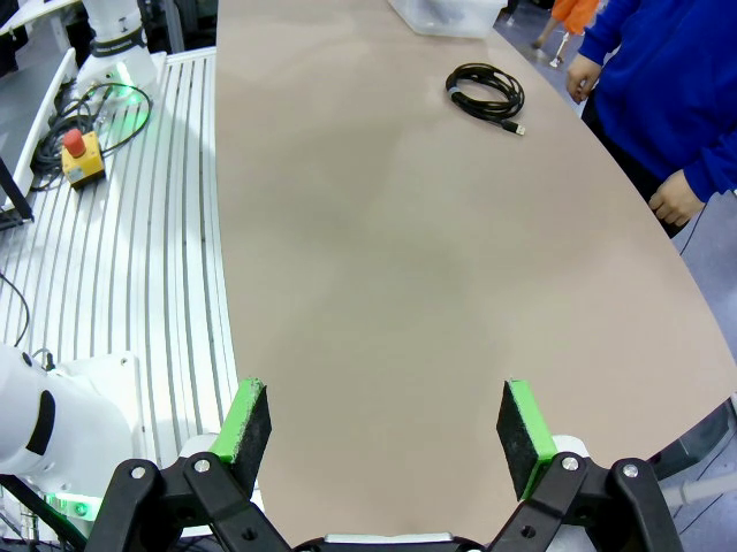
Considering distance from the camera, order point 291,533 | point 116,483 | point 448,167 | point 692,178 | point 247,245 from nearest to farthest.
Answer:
point 116,483, point 291,533, point 247,245, point 448,167, point 692,178

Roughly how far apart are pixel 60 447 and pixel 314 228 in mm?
349

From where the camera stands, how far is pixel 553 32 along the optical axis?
2.949 m

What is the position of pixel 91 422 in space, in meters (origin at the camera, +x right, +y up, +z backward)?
(-0.297, -0.144, -0.356)

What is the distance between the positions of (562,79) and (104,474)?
3.221 meters

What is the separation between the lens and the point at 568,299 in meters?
0.428

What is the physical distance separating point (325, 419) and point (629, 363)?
0.330 metres

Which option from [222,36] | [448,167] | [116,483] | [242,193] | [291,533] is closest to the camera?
[116,483]

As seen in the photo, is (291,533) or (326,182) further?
(326,182)

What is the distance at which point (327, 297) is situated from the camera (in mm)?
401

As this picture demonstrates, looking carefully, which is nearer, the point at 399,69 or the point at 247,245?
the point at 247,245

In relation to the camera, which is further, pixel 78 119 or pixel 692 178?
pixel 78 119

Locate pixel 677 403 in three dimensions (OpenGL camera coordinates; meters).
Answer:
(0.353, -0.133, -0.374)

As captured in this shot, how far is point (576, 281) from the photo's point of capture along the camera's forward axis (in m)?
0.442

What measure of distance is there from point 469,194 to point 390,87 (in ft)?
0.792

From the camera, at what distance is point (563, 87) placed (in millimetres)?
2456

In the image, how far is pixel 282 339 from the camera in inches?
14.70

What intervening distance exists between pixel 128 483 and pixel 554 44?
389.1cm

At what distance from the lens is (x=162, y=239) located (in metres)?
0.589

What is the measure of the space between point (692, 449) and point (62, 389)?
4.165 feet

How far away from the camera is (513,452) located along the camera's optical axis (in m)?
0.119

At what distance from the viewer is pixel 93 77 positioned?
0.686 meters

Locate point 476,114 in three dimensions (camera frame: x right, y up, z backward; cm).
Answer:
(15.8, 26.0, -57.4)
